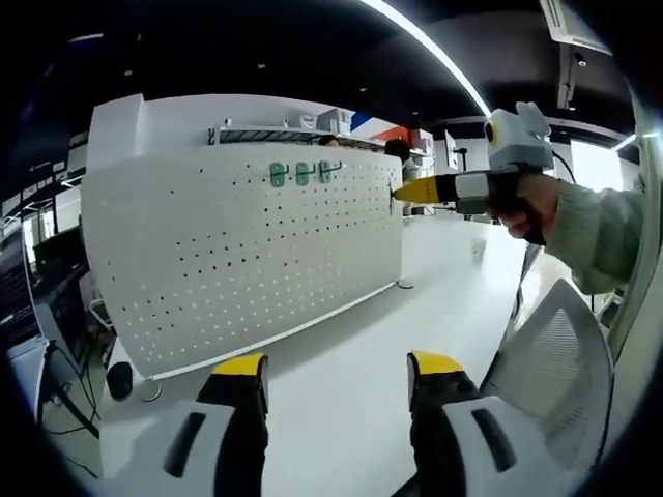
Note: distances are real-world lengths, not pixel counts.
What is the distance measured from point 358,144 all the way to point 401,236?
9.919 ft

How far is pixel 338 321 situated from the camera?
475 mm

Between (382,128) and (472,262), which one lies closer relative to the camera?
(472,262)

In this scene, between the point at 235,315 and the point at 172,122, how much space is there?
9.415 feet

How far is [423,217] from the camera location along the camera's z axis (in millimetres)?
1956

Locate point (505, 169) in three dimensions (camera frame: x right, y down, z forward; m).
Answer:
(0.154, -0.076, 0.144)

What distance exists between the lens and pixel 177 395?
0.774 feet

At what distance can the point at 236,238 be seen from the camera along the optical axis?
0.330 m

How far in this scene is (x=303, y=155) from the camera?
0.374 m

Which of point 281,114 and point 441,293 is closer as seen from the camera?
point 441,293

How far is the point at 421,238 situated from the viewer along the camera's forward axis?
1175mm

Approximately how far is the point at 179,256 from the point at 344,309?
0.381 metres

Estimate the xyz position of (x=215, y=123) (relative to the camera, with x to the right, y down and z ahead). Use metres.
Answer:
(-1.522, -1.652, 2.134)

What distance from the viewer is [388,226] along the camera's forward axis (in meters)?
0.572

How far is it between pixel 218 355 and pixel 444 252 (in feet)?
3.103

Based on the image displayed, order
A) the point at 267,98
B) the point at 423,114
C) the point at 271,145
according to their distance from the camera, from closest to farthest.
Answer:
the point at 271,145 → the point at 267,98 → the point at 423,114

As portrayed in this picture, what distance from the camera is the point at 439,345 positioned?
36.2cm

